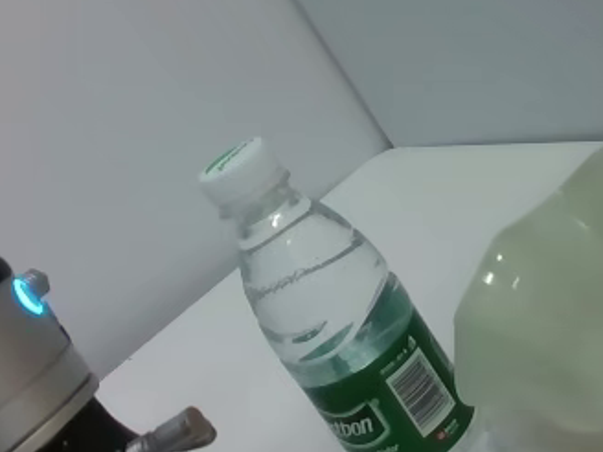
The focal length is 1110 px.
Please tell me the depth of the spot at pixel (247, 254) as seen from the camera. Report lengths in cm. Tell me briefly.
The camera is 45.9 cm from the spot at pixel (247, 254).
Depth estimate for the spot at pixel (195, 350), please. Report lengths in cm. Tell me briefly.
82.8 cm from the camera.
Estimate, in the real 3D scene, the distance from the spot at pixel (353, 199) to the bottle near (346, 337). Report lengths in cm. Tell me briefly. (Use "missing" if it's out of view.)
47.0 cm
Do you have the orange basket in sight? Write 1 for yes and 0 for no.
0
